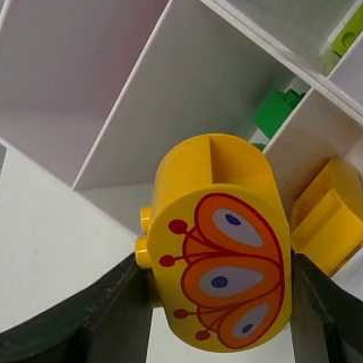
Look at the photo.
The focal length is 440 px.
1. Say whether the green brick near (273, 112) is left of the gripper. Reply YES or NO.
NO
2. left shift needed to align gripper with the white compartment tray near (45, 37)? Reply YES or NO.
YES
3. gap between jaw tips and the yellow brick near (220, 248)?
approx 2.9 cm
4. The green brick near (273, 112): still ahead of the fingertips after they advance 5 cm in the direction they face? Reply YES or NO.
YES
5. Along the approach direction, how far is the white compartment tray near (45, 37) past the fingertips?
It's 8.5 cm.
